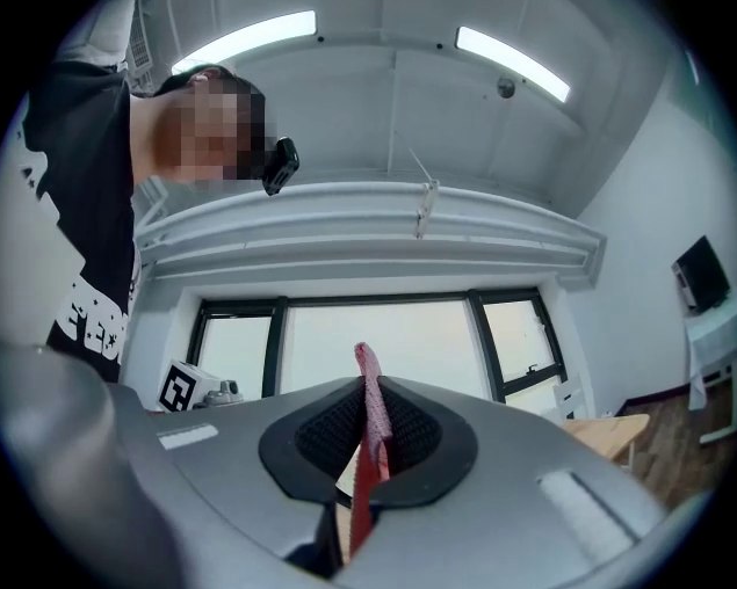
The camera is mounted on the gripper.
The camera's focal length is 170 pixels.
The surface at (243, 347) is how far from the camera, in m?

1.243

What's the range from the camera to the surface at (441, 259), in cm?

126.9

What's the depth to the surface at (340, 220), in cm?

99.4

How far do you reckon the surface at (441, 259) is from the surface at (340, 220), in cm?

79.7

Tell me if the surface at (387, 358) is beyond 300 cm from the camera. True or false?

False.

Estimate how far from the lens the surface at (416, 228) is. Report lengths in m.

1.071

